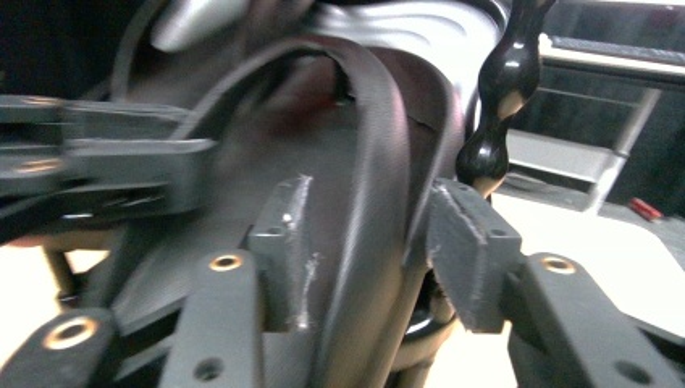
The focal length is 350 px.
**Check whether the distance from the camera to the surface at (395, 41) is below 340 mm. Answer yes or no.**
yes

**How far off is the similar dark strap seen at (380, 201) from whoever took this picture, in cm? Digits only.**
9.1

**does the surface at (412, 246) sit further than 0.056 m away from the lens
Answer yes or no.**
yes

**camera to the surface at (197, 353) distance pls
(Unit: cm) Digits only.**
4.7

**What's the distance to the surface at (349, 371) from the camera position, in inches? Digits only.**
3.3

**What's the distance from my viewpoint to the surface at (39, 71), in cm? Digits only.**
112.1

